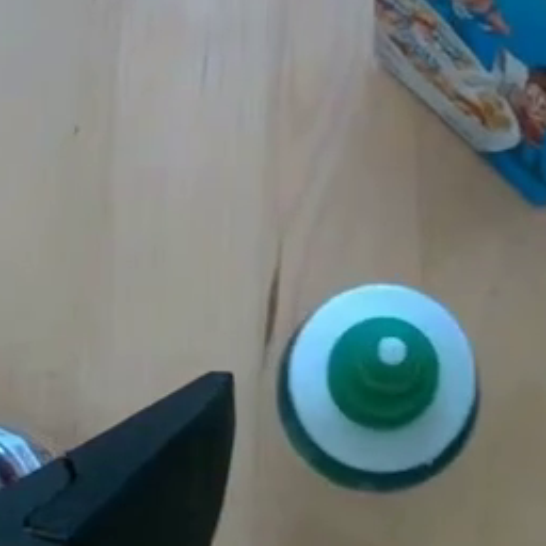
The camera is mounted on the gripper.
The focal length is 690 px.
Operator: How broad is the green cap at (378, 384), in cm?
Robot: 1.5 cm
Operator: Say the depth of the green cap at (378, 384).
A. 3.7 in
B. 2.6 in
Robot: A.
